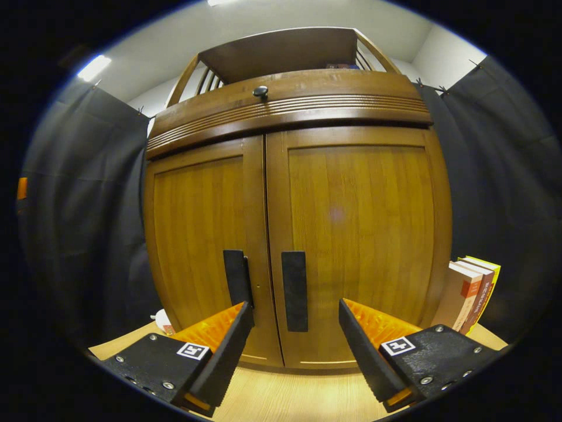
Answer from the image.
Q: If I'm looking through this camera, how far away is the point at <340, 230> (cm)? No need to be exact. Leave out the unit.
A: 26
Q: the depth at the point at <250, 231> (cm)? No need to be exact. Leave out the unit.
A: 29
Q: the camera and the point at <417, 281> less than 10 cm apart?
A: no
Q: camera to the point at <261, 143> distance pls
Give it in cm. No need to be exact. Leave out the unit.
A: 28
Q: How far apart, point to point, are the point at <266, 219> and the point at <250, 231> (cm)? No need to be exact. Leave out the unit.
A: 3
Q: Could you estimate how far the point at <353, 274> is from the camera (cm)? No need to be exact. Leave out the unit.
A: 25
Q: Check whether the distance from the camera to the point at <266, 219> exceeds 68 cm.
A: no
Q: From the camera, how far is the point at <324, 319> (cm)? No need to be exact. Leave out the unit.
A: 26
